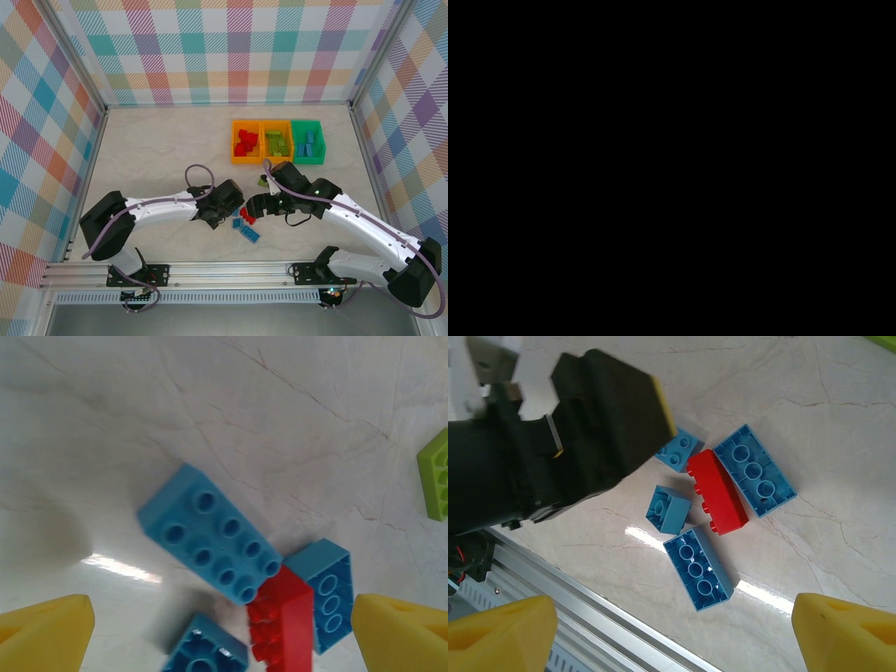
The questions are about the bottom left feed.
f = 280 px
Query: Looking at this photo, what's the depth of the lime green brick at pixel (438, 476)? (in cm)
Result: 18.5cm
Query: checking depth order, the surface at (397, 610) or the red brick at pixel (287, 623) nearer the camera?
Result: The surface at (397, 610)
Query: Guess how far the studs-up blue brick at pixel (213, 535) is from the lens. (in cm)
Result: 11.2cm
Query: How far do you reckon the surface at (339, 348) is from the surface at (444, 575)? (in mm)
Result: 247mm
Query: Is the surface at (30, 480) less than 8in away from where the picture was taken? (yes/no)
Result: Yes
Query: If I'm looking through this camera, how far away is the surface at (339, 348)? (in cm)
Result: 13.1cm
